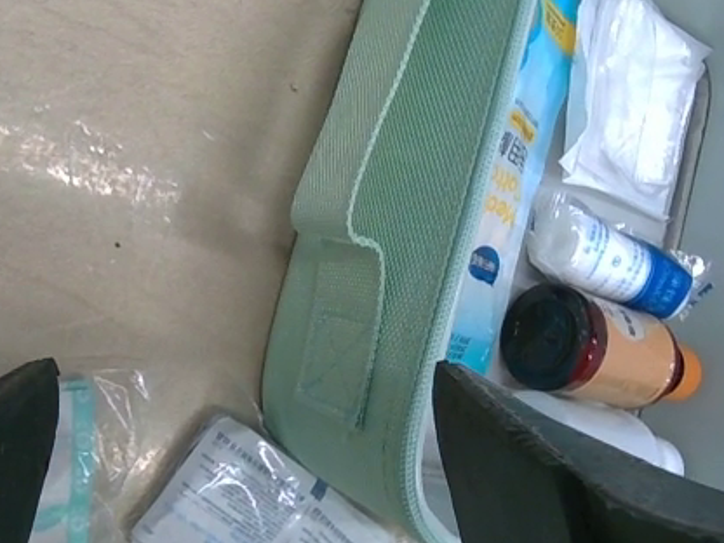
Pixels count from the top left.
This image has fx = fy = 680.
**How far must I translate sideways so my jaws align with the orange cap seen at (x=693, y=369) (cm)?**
The lateral offset of the orange cap seen at (x=693, y=369) from the gripper fingertips is 19.8 centimeters to the right.

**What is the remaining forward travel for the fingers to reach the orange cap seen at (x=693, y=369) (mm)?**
The axial distance from the jaws to the orange cap seen at (x=693, y=369) is 87 millimeters.

